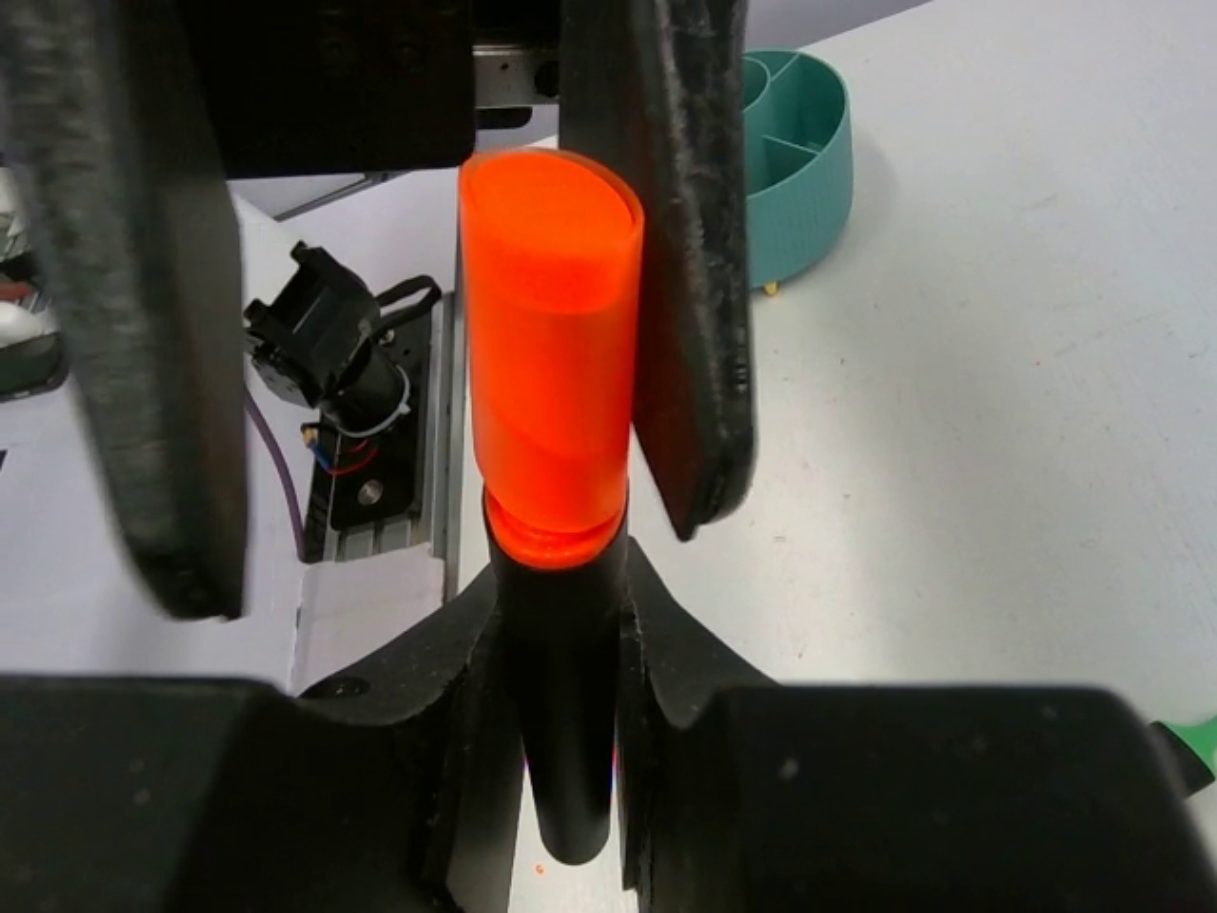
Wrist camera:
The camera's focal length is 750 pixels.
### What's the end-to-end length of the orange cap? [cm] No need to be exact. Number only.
4

